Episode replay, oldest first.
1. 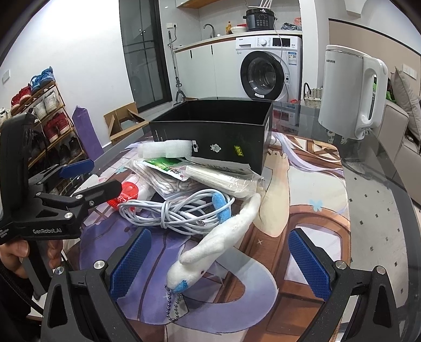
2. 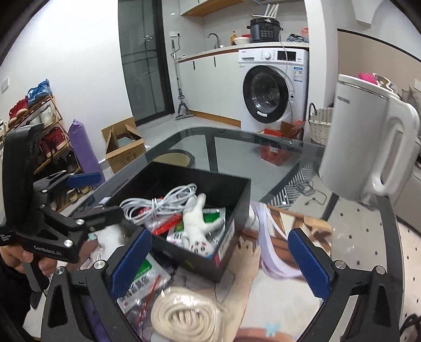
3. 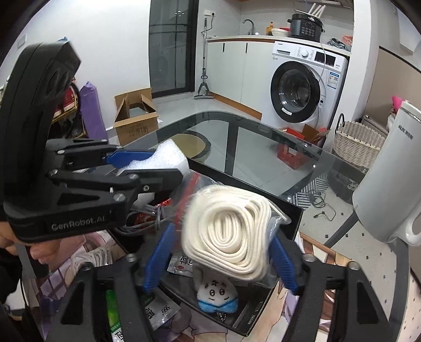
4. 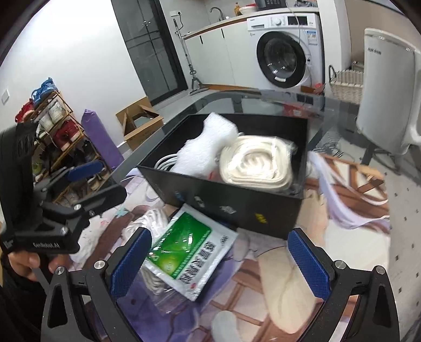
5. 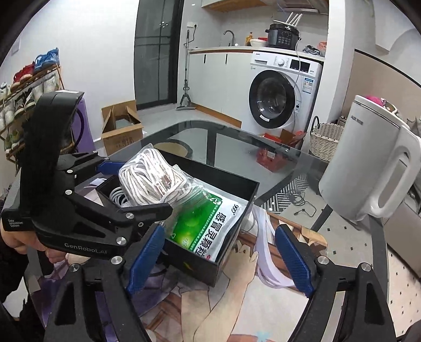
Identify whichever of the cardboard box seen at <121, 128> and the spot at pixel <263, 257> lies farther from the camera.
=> the cardboard box seen at <121, 128>
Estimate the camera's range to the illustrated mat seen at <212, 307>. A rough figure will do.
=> 135 millimeters
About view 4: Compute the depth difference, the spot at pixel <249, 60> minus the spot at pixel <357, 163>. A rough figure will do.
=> 1125 millimeters
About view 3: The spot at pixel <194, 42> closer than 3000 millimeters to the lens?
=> yes
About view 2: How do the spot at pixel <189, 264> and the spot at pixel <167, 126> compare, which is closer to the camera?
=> the spot at pixel <189, 264>
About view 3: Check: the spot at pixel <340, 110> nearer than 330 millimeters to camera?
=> no
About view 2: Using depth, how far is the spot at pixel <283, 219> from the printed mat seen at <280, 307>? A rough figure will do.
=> 135 millimeters
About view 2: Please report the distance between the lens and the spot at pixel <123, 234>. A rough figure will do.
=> 198 millimeters
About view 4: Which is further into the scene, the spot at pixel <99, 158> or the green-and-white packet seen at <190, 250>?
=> the spot at pixel <99, 158>
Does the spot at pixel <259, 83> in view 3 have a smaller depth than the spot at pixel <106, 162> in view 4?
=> no
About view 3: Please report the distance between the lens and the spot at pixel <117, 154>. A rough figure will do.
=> 139 millimeters
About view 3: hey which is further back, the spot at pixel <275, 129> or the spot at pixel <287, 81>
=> the spot at pixel <287, 81>
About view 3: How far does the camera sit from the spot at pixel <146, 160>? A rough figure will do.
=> 149 millimeters
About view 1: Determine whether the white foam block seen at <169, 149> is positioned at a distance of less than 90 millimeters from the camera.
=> no
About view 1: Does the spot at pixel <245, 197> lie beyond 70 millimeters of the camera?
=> yes
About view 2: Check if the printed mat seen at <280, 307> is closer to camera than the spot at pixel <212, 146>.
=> yes
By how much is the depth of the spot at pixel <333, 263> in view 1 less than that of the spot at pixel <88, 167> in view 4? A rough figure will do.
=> 131 millimeters
